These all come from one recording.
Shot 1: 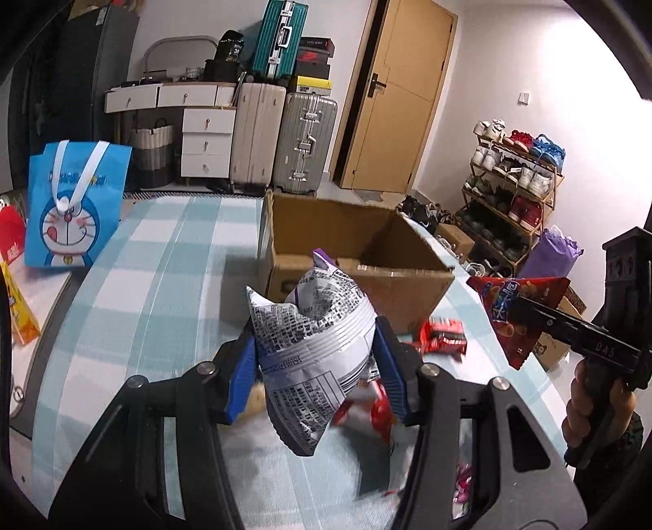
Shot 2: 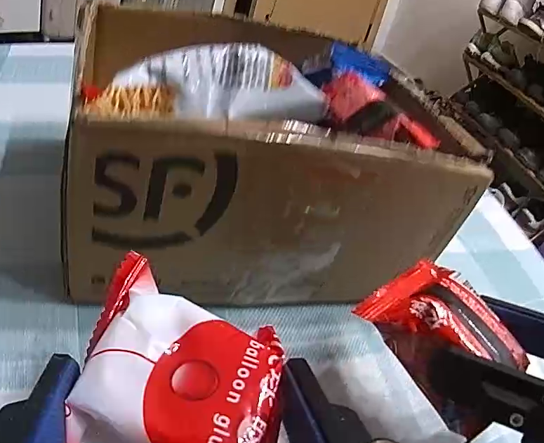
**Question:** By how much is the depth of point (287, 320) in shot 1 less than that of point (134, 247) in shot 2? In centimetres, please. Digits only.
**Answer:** 12.4

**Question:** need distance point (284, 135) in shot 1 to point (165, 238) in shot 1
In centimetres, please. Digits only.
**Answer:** 178.1

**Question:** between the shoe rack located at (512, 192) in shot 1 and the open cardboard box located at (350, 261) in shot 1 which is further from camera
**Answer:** shoe rack

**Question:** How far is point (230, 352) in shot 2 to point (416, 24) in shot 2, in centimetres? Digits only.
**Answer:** 320.7

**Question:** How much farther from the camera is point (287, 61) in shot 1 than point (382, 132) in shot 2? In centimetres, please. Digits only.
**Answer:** 137.5

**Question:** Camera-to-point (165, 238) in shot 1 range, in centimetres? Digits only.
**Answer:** 47.1

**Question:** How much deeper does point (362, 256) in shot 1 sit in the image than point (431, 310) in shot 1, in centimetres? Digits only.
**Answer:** 15.5

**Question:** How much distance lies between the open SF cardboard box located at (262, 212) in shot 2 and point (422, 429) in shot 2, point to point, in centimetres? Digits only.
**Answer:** 18.2

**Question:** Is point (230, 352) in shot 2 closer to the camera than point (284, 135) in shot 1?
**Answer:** yes

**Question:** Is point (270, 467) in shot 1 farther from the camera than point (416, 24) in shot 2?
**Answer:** no

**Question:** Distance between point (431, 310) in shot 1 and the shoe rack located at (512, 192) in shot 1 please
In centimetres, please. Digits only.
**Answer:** 209.5

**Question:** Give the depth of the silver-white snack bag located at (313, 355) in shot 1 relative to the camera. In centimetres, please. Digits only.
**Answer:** 9.1

